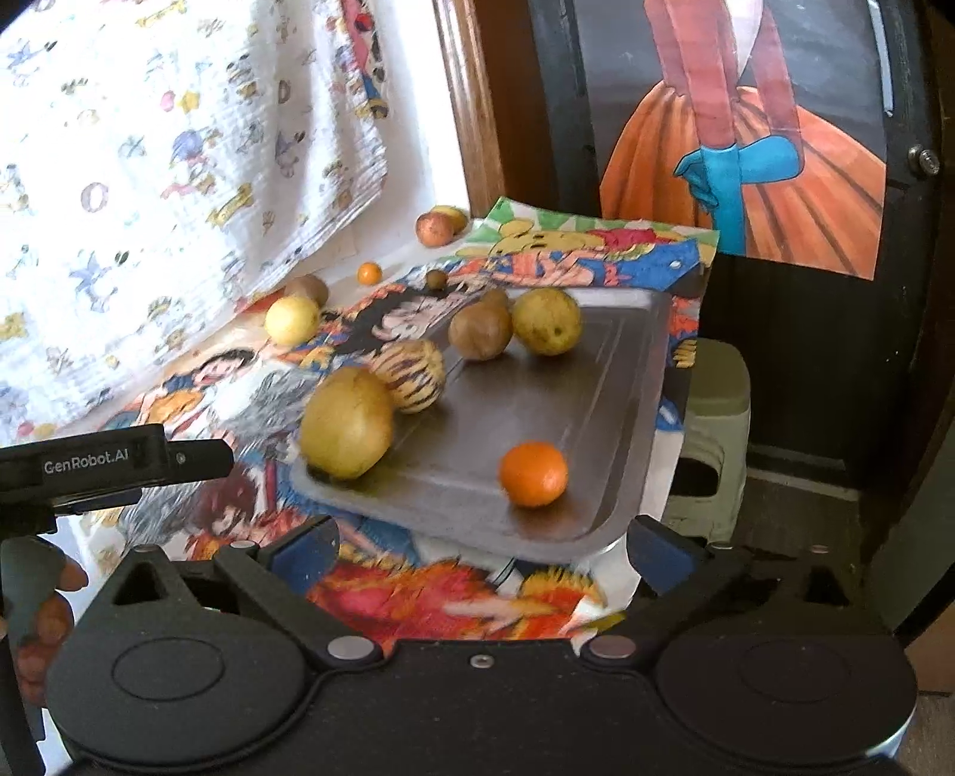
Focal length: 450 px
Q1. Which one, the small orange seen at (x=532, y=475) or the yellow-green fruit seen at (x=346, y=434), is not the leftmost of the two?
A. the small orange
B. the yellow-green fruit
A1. A. the small orange

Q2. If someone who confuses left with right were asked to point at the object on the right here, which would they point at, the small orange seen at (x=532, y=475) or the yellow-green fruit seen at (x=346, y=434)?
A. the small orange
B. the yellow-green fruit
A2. B. the yellow-green fruit

